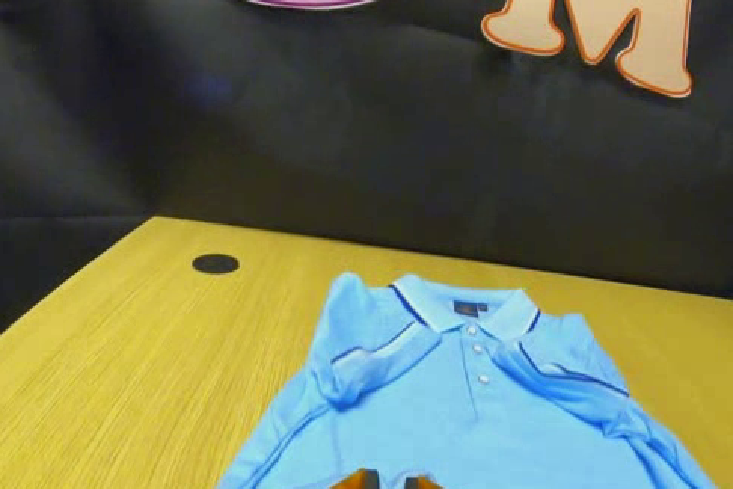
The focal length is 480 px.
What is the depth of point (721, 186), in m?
0.60
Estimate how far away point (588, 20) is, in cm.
48.3
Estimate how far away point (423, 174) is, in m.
0.58
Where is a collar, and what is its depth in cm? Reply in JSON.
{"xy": [432, 298], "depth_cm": 49.5}
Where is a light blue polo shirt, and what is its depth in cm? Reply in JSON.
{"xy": [457, 388], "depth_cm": 37.3}
